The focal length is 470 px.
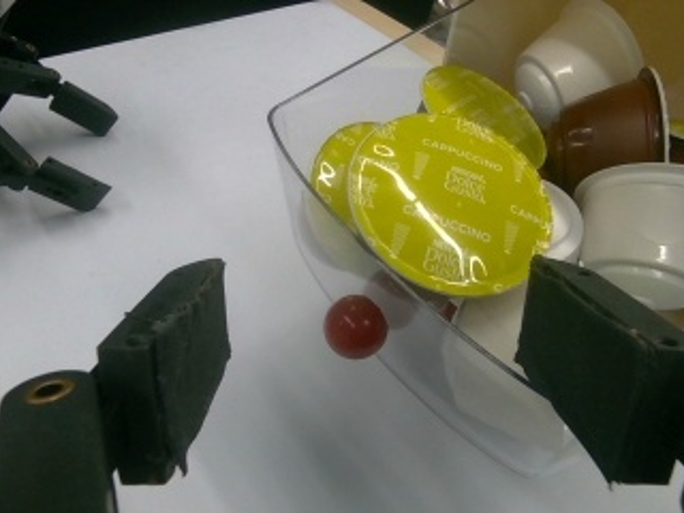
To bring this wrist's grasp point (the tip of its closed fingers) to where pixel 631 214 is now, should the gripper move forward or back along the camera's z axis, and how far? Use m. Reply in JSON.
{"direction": "forward", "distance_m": 0.022}

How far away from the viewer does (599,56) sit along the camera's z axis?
0.560ft

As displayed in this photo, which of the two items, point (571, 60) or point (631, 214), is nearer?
point (631, 214)

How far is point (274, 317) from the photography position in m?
0.26

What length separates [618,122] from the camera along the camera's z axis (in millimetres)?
148

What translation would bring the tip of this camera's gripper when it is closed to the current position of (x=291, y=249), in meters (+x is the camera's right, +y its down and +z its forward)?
(-0.038, -0.011, 0.182)

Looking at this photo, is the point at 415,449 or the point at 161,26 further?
the point at 161,26

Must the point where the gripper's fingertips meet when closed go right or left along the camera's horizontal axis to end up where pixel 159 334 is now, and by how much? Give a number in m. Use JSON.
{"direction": "left", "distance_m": 0.032}

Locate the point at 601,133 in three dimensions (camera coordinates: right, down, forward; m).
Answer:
(0.083, -0.040, 0.151)

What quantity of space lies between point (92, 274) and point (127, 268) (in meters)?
0.02

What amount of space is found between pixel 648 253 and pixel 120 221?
279 mm

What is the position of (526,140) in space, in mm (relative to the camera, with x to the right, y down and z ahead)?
(65, -41, 164)

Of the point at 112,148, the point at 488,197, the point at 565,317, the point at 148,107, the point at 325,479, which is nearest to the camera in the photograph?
the point at 565,317

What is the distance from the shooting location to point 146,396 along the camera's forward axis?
65 mm

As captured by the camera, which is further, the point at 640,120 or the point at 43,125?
the point at 43,125

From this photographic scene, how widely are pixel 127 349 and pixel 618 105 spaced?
0.16 m

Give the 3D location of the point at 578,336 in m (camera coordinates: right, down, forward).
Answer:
(0.040, 0.014, 0.080)

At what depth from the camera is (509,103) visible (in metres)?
0.17

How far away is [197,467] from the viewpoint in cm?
20.4

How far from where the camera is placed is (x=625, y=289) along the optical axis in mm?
141

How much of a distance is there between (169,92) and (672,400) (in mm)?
411

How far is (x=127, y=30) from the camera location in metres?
0.49

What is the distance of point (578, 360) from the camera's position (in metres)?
0.08

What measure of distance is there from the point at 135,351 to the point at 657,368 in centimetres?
7.2

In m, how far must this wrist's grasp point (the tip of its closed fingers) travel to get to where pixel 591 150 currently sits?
0.09

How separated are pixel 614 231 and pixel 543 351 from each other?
0.07 metres

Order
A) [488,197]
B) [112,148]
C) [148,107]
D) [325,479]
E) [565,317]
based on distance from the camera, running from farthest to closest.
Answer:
[148,107] → [112,148] → [325,479] → [488,197] → [565,317]
